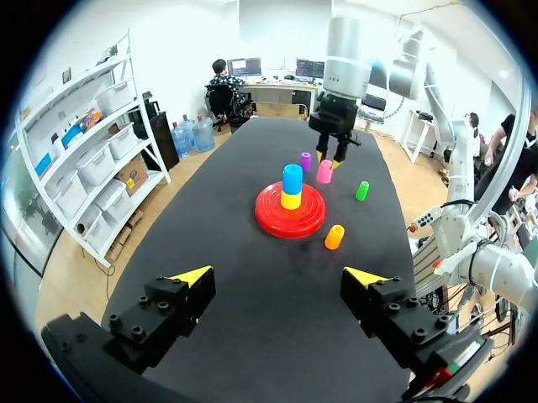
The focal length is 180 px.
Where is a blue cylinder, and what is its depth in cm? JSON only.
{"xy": [292, 175], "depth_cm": 34.8}
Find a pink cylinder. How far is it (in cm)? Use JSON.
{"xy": [324, 176], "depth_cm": 47.9}
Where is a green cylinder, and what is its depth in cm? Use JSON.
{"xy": [361, 193], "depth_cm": 44.9}
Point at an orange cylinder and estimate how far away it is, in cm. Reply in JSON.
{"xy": [334, 235], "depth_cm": 33.4}
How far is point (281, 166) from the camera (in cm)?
57.6
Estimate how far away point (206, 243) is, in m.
0.367
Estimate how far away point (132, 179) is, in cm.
123.1
